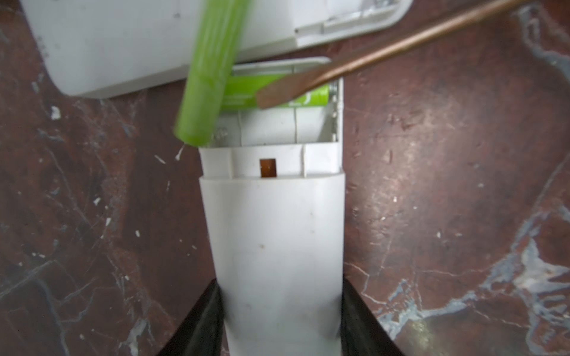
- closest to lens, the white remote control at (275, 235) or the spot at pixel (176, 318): The white remote control at (275, 235)
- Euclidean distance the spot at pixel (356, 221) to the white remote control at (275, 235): 4 cm
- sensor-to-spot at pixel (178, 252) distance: 11 cm
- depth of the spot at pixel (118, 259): 11 cm
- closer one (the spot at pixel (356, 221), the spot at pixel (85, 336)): The spot at pixel (356, 221)
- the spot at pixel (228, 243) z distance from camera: 8 cm
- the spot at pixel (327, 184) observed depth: 7 cm
